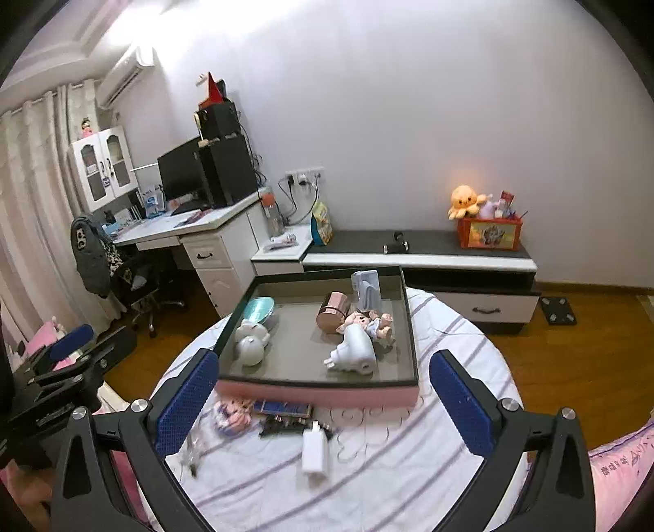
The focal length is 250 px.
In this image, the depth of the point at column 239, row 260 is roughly 1277 mm.
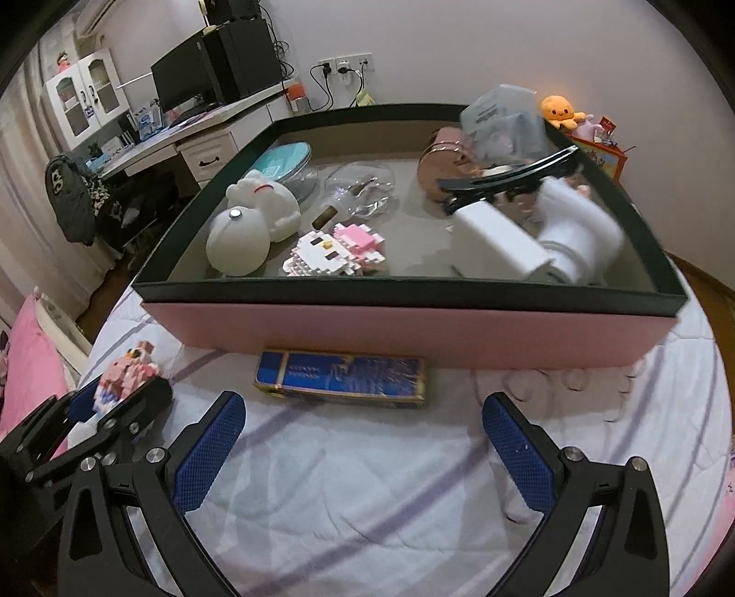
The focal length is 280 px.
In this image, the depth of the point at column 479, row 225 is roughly 121 mm.
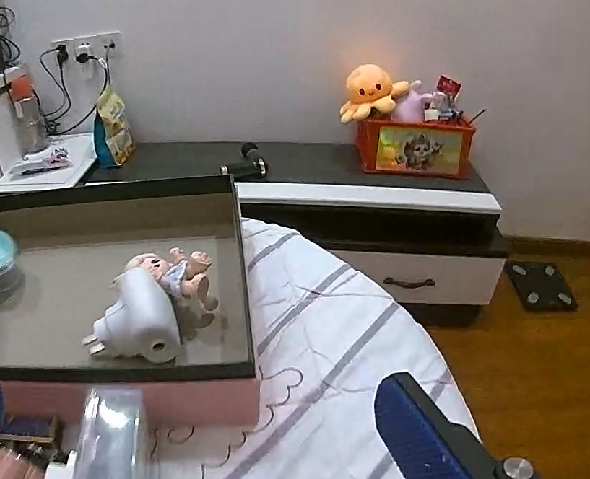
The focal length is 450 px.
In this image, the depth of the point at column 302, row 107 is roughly 1379 mm.
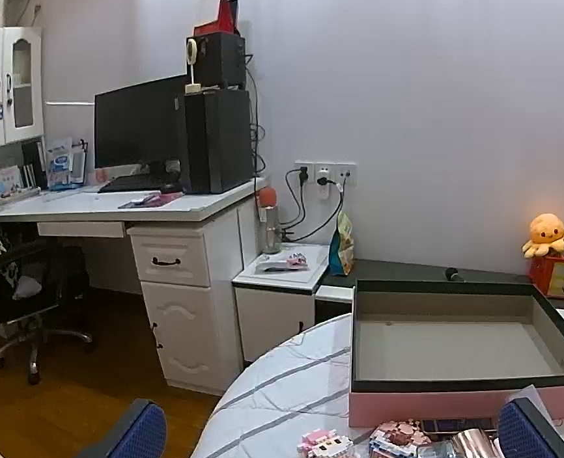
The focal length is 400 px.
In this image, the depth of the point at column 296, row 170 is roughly 1645 mm.
